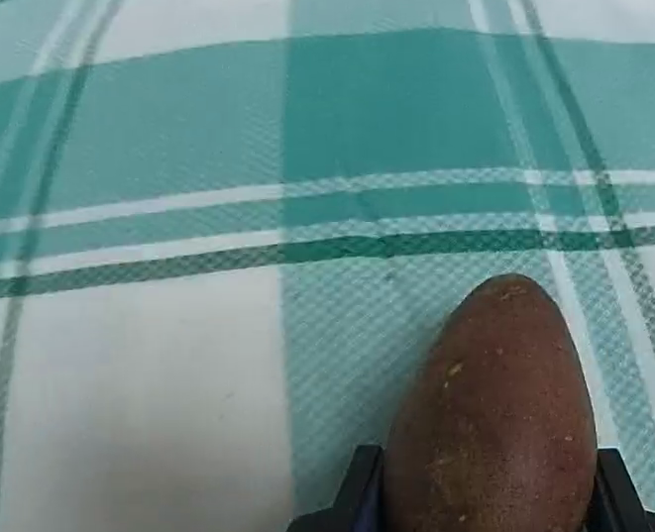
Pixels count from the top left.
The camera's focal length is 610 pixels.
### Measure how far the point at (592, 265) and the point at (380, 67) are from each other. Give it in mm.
99 mm

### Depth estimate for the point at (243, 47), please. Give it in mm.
213 mm

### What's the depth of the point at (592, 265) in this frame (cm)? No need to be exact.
15 cm

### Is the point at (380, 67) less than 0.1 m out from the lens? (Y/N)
N

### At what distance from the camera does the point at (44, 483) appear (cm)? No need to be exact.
13 cm

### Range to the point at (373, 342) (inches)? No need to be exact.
6 in

